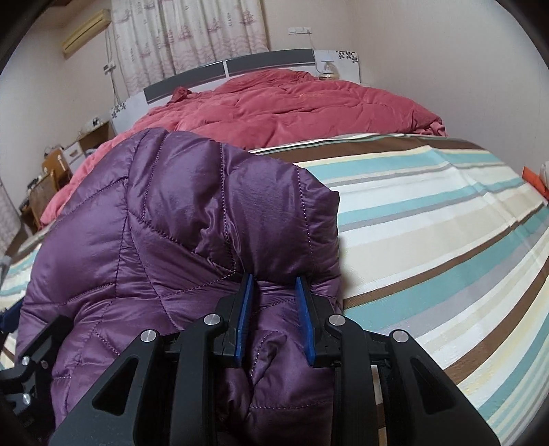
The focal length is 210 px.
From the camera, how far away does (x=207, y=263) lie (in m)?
0.11

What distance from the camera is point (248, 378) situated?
3.14 inches

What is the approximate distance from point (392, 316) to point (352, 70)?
2.49 metres

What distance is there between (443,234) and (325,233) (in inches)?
6.03

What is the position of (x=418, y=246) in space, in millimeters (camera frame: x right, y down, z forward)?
(130, 15, 161)

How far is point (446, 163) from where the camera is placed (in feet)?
0.83

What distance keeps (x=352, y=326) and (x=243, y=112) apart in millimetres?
701

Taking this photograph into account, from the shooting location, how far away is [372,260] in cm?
16.1

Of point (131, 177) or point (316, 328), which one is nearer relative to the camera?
point (316, 328)

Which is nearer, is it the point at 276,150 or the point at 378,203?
the point at 378,203

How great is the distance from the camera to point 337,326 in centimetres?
7.2

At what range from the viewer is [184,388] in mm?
43

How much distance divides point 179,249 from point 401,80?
196.9cm

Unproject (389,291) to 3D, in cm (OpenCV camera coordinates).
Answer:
(8.5, 4.6, 13.7)

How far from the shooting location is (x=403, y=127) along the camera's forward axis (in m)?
0.49

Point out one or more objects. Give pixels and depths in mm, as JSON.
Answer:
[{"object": "headboard", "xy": [268, 62], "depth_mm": 1606}]

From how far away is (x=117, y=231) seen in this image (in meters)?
0.11

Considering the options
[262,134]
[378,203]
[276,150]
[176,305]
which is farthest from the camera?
[262,134]
